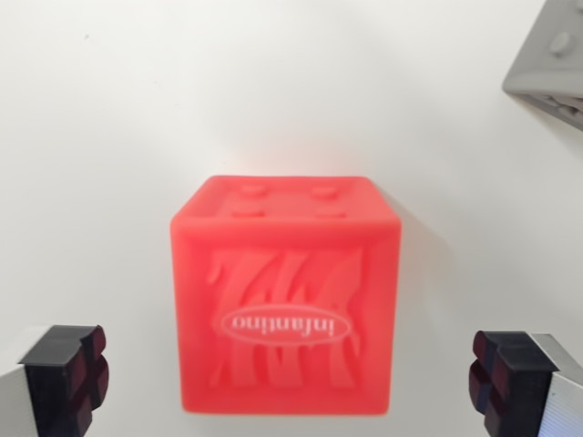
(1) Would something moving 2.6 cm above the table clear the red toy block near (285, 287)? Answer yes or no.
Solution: no
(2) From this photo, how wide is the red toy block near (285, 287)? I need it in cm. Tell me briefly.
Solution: 5.3 cm or so.
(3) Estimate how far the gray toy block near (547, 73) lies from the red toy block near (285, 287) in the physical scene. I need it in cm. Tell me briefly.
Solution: Roughly 9.3 cm.
